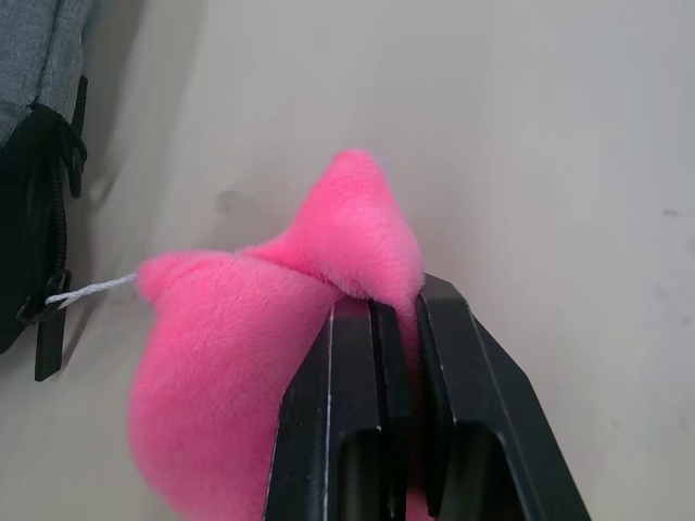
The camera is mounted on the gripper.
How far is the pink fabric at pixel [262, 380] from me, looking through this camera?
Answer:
~8.5 cm
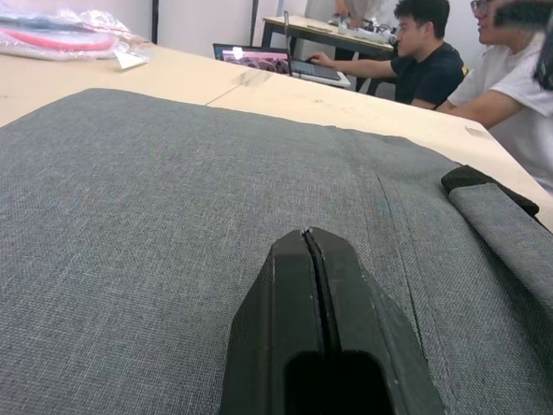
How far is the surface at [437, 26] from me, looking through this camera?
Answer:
~114.2 cm
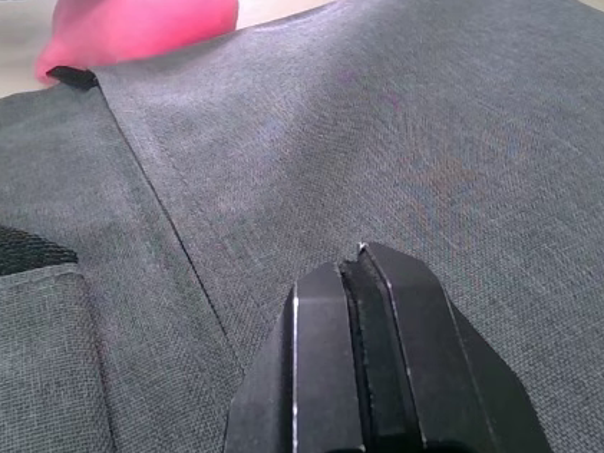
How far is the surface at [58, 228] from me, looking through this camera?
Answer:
~14.9 cm
